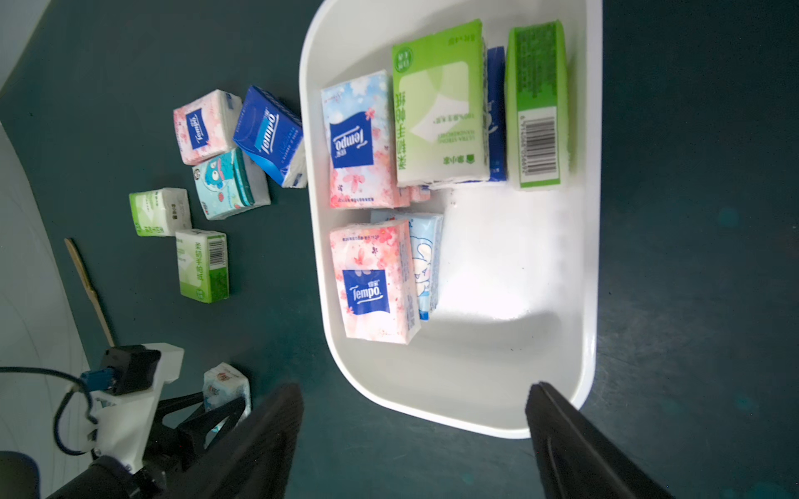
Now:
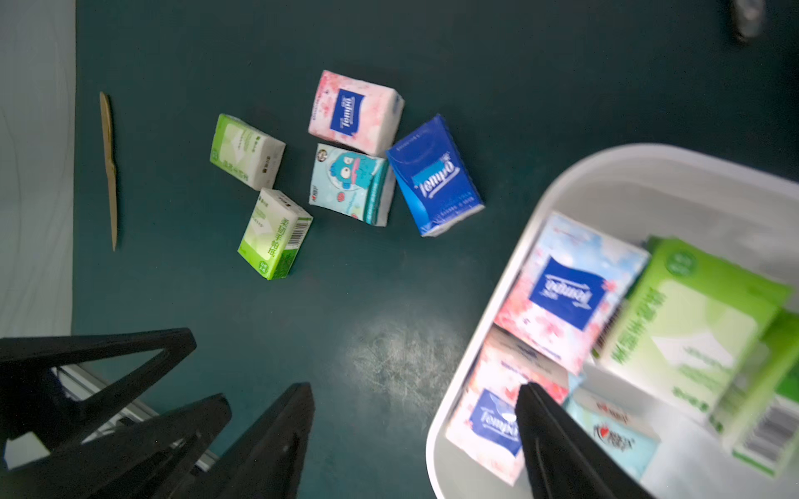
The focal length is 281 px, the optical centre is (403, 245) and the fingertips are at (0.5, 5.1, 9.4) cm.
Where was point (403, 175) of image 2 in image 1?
[249, 148]
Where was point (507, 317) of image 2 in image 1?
[332, 196]
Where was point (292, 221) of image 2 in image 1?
[204, 242]
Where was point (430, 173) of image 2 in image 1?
[263, 132]
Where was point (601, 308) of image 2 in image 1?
[374, 136]
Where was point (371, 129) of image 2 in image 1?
[215, 129]
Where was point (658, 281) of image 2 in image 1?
[397, 85]
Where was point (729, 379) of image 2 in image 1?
[476, 122]
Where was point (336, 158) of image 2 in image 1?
[205, 169]
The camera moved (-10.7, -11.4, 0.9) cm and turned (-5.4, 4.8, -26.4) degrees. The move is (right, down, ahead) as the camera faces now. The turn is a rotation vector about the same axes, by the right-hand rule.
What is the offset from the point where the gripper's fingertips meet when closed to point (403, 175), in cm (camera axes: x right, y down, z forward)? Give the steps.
Match in image 1: (249, 148)
Lens distortion: small
With the camera's turn undone = (249, 148) rotated by (5.4, -4.8, 26.4) degrees = (282, 42)
Disparity in y = 42 - 175 = -133 px
Pixels from centre = 42 - 245 = -203 px
Depth = (focal length * move down - pixels from centre * move ahead) / disparity = (281 * (-11.4) - (-203) * 0.9) / (-133) = (-3203.4 - (-182.7)) / (-133) = -3020.7 / (-133) = 22.7 cm
Right of the camera ≈ 0.1 cm
Down from the camera ≈ -5.3 cm
From the fingertips = (right, down, depth) - fingertips = (0.1, -5.3, 22.7) - (0.5, 5.1, 9.4) = (-0.4, -10.4, 13.3) cm
Would closing now pinch that exact spot? no
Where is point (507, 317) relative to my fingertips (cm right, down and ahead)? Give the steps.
Match in image 1: (332, 196)
Lens distortion: small
With the camera's turn undone = (332, 196) rotated by (5.4, -4.8, 26.4) degrees = (342, 134)
Disparity in y = 134 - 317 = -183 px
Pixels from centre = 134 - 245 = -111 px
Depth = (focal length * move down - pixels from centre * move ahead) / disparity = (281 * (-11.4) - (-111) * 0.9) / (-183) = (-3203.4 - (-99.9)) / (-183) = -3103.5 / (-183) = 17.0 cm
Right of the camera ≈ 6.3 cm
Down from the camera ≈ 4.1 cm
From the fingertips = (right, down, depth) - fingertips = (6.3, 4.1, 17.0) - (0.5, 5.1, 9.4) = (5.8, -1.0, 7.6) cm
Would closing now pinch that exact spot? no
